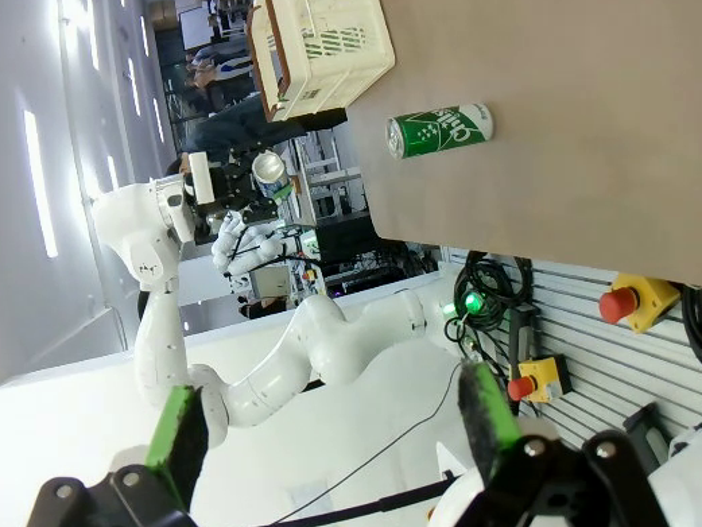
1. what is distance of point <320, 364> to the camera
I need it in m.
Relative to the camera, point <320, 364> sits at a depth of 0.982 m.
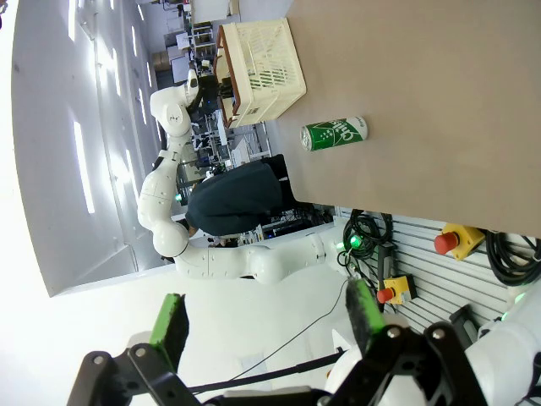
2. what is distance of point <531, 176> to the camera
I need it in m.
Relative to the camera, point <531, 176> sits at a depth of 0.257 m.
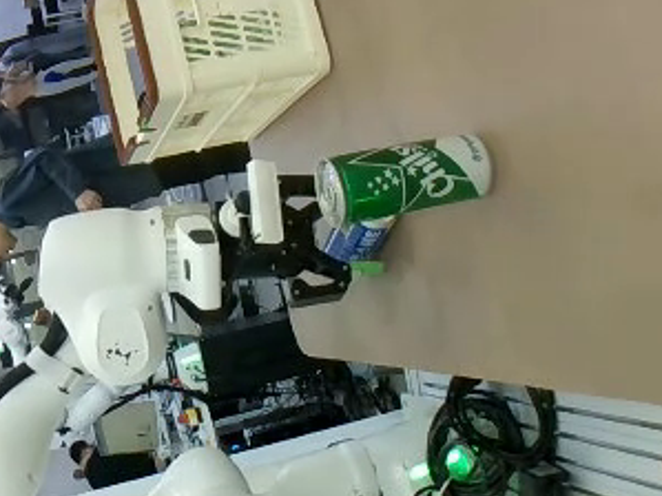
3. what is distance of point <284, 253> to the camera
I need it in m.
Relative to the camera, point <284, 253> sits at a depth of 0.770 m.
